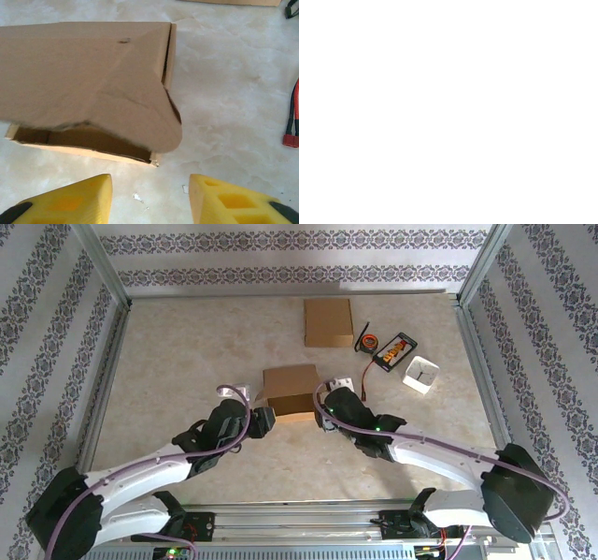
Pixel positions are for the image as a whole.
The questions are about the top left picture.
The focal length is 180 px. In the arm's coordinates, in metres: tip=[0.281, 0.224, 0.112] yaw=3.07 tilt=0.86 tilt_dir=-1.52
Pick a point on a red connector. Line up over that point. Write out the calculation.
Red connector: at (291, 140)
Spot straight below the gripper: (165, 187)
Gap right in the image ≈ 0.129 m
Gap up in the image ≈ 0.042 m
Image right, in the arm's axes = (cos(yaw), sin(yaw)) = (cos(3.07), sin(3.07)) = (-0.997, 0.072)
Image up, in the arm's axes = (-sin(yaw), cos(yaw)) = (-0.072, -0.997)
Move = gap right × image right + gap up × image up = 0.129 × (-0.997, 0.072) + 0.042 × (-0.072, -0.997) = (-0.132, -0.033) m
Goal = tip + move = (0.281, 0.224) + (-0.132, -0.033) = (0.149, 0.191) m
Distance to move = √((-0.132)² + (-0.033)²) = 0.136 m
Lined up before moving (within 0.02 m)? 0.136 ≥ 0.02, so no
